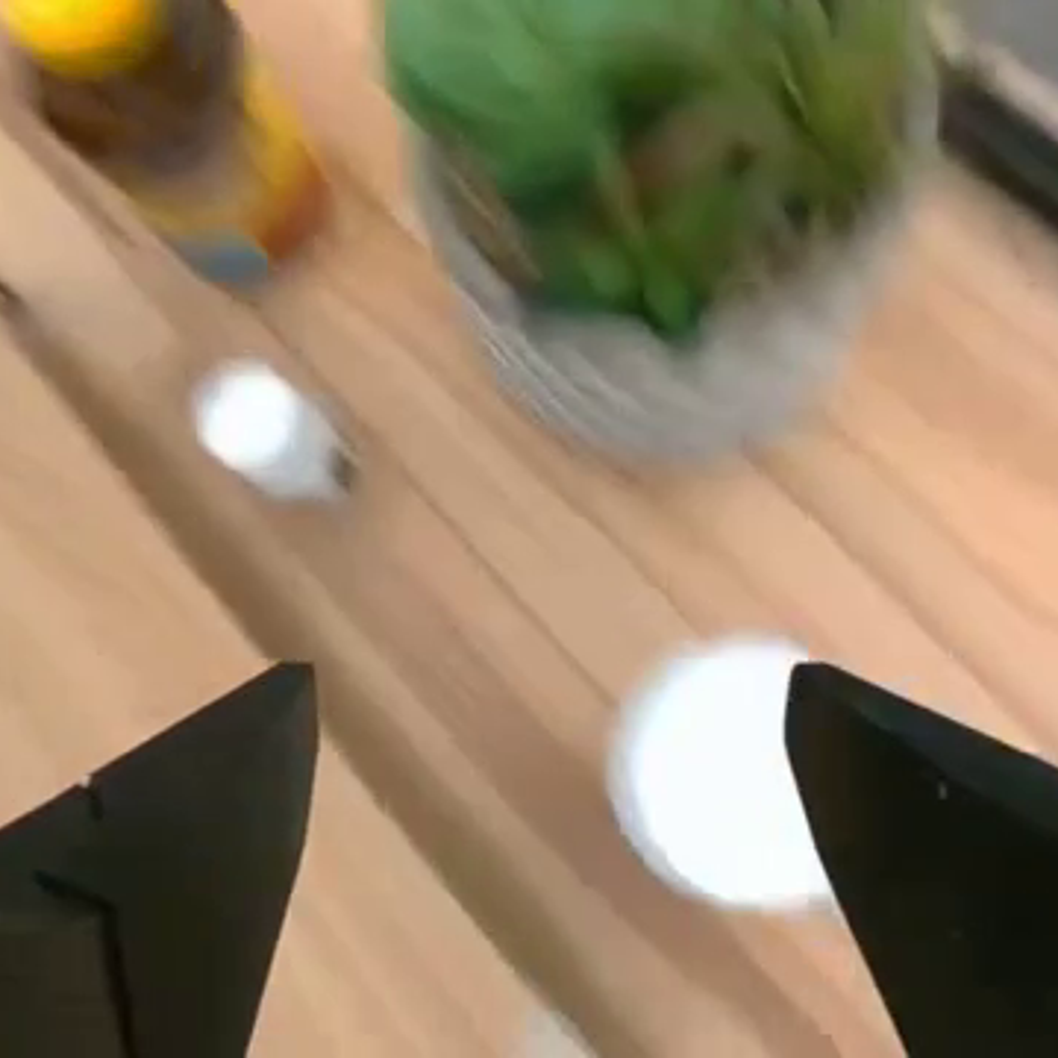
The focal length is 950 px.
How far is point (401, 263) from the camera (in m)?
0.38
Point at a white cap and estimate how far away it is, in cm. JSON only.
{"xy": [703, 792], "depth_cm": 20.0}
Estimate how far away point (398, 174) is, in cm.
38.9
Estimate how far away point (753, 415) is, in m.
0.29
